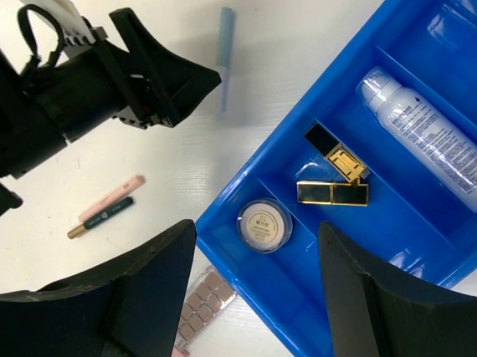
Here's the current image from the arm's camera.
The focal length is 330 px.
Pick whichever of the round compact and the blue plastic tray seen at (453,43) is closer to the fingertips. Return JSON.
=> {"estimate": "round compact"}
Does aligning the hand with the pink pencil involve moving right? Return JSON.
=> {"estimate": false}
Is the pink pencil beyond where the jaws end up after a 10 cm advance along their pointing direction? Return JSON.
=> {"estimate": true}
